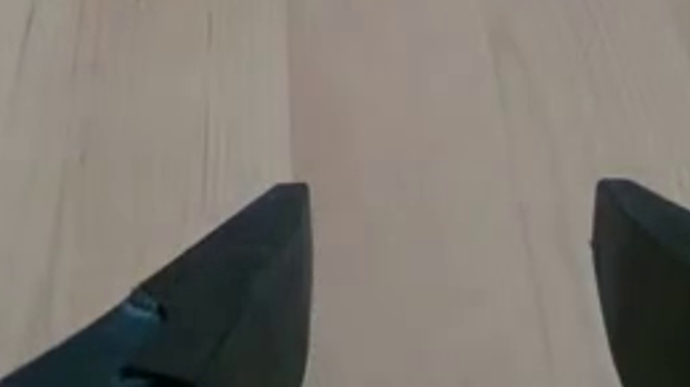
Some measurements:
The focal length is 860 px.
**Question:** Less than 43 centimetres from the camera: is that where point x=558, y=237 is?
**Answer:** Yep

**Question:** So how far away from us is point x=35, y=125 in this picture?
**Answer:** Approximately 18.3 centimetres.

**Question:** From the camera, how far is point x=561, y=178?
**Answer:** About 18.3 centimetres.

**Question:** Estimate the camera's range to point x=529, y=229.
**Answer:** 17.8 centimetres.

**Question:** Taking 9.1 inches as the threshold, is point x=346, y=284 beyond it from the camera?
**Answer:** Nope

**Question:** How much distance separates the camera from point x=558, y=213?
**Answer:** I'd estimate 17.9 centimetres.

